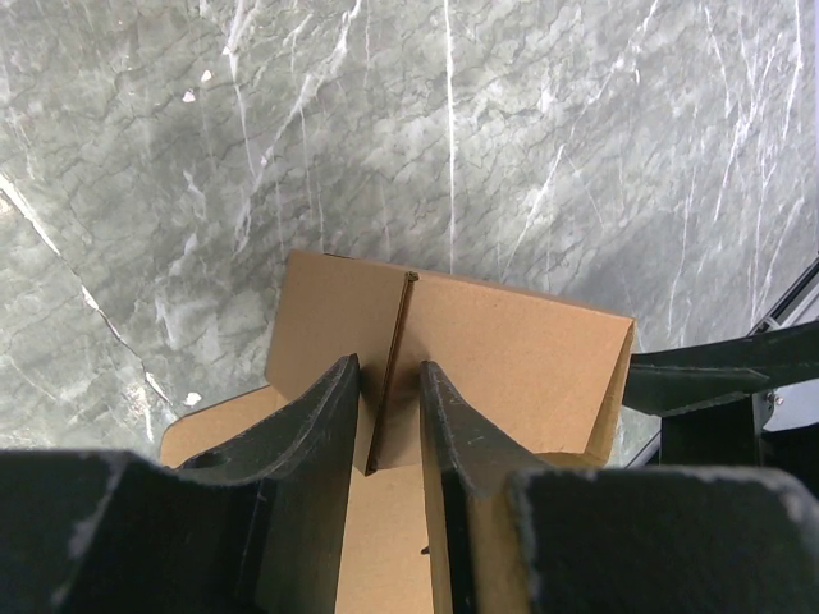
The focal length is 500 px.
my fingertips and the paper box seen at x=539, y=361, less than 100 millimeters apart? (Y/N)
Y.

